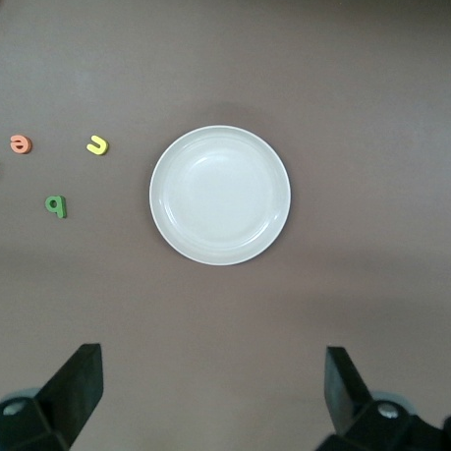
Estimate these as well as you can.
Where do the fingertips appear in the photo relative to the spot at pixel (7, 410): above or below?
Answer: above
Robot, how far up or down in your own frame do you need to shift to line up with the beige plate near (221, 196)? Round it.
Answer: 4 cm up
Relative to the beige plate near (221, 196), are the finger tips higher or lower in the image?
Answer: lower
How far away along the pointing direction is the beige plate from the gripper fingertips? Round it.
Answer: ~40 cm
